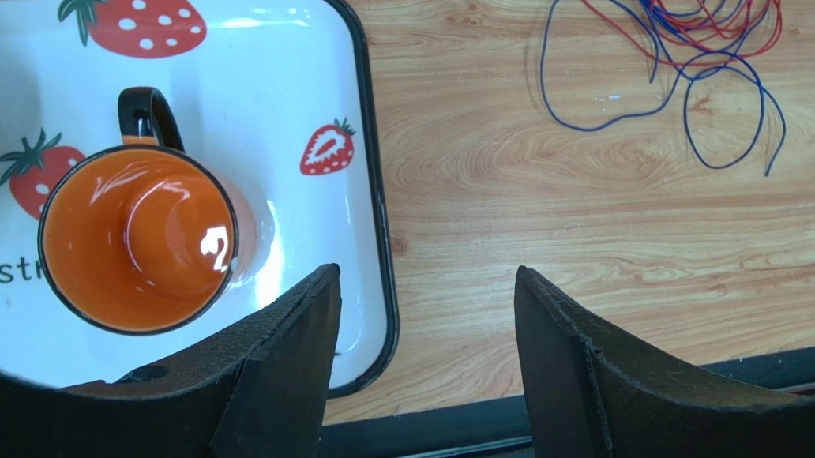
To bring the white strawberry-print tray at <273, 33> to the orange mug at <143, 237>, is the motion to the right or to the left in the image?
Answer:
left
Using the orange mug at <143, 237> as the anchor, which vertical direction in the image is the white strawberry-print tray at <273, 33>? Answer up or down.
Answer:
up
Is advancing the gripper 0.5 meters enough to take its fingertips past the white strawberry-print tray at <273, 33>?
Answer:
yes
